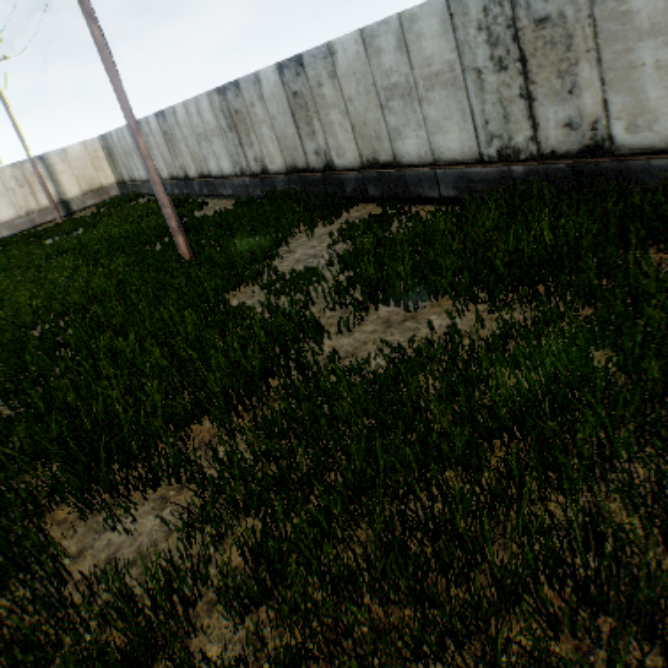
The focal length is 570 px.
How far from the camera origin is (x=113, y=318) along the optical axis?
31.9 ft

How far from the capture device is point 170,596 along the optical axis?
13.7 feet

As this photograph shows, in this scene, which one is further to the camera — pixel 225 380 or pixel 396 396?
pixel 225 380

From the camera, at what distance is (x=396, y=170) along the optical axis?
1204cm

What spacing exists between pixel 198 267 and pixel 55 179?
25.5 meters

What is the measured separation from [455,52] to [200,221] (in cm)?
1017

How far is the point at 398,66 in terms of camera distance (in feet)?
34.5

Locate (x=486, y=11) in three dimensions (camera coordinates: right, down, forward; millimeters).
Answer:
(2422, -5107, 8458)

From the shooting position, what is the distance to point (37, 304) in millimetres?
12555

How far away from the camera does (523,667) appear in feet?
10.2

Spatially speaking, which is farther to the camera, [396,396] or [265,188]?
[265,188]

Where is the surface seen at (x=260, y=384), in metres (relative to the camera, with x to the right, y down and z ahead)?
(-0.82, 0.53, 6.41)

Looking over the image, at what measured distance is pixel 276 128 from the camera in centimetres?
1529

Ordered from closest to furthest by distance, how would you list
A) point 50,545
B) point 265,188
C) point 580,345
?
point 50,545 < point 580,345 < point 265,188

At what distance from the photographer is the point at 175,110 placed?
811 inches

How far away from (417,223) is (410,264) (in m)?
1.83

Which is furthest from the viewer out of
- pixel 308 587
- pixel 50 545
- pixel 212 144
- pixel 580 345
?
pixel 212 144

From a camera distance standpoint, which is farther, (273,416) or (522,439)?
(273,416)

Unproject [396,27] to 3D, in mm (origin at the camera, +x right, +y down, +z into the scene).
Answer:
(1183, -5775, 10053)

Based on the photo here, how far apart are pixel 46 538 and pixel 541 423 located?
14.4 feet

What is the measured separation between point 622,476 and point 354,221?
28.2ft

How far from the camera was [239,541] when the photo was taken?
4429 mm

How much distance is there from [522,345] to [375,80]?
7.80m
